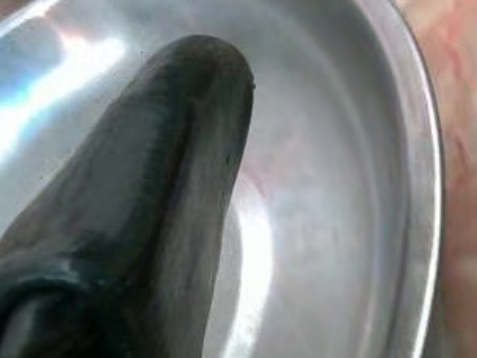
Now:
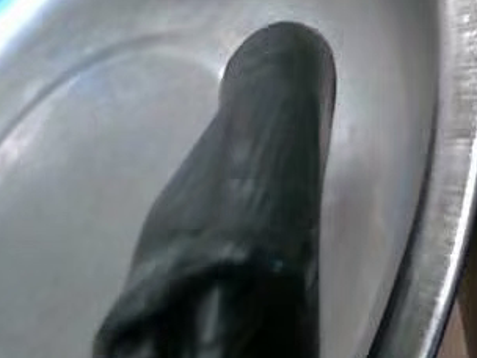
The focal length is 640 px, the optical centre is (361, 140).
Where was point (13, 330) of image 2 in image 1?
out of view
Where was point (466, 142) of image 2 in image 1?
moved
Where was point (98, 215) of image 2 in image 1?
out of view
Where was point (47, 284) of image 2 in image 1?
out of view
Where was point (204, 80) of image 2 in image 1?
out of view
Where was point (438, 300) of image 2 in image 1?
moved
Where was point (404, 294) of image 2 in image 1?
on the gripper
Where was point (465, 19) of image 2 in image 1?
moved
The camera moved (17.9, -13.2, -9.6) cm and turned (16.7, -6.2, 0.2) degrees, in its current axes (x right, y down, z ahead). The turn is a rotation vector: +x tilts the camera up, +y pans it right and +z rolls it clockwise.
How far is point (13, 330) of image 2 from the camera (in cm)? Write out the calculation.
Match in image 1: out of view, so can't triangulate
Estimated depth: about 14.0 cm
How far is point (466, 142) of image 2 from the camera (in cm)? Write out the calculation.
Match in image 1: it moved, so can't triangulate
Estimated depth: about 6.9 cm
